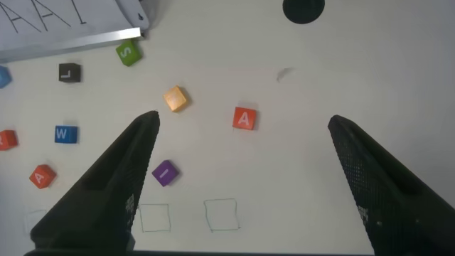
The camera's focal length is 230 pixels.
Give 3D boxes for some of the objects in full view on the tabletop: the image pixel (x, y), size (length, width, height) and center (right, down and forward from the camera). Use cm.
1. green letter cube: [128, 52]; [3.4, 3.1, 1.7]; [-15.7, -12.0, 37.4] cm
2. black letter cube: [68, 72]; [3.1, 2.8, 1.7]; [-26.8, -9.3, 39.1] cm
3. blue letter cube: [64, 134]; [3.1, 2.7, 1.6]; [-27.3, 1.2, 38.9] cm
4. orange cube: [43, 176]; [3.3, 3.1, 1.6]; [-31.8, 8.4, 39.4] cm

